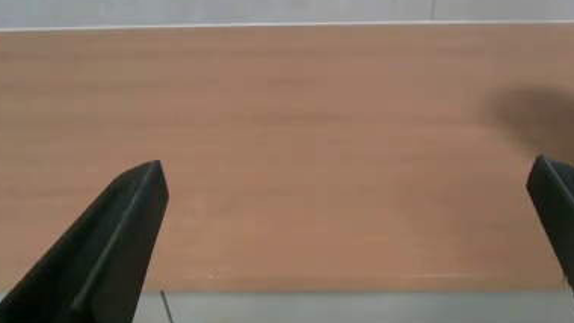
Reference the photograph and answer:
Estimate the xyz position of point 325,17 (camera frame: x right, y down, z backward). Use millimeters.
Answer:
(67, -247, -854)

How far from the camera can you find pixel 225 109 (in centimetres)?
62.5

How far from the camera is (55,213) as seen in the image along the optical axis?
47.5 centimetres

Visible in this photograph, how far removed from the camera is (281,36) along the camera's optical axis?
812 millimetres

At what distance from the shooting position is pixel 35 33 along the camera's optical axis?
875mm

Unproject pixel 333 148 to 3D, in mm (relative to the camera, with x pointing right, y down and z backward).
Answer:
(51, -13, -540)

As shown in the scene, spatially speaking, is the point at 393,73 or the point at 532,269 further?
the point at 393,73

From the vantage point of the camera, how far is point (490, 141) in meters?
0.538

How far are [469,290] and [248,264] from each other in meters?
0.181

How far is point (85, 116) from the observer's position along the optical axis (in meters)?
0.628

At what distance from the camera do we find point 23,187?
51.3cm

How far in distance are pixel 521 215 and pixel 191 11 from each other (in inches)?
25.63

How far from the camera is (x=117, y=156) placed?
0.551 m

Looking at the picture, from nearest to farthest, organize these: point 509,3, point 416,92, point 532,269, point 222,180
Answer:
point 532,269 → point 222,180 → point 416,92 → point 509,3

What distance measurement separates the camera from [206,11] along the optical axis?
0.862m

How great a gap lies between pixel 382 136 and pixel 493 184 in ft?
0.446

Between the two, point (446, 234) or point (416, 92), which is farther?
point (416, 92)

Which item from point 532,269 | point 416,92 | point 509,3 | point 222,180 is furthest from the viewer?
point 509,3

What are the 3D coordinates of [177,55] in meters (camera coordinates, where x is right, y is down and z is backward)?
(-0.168, -0.162, -0.771)

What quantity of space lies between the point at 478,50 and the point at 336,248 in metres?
0.481

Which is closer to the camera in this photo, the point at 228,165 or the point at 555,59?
the point at 228,165

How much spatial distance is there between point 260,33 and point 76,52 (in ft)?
0.964

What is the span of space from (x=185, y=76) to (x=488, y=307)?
1.678ft
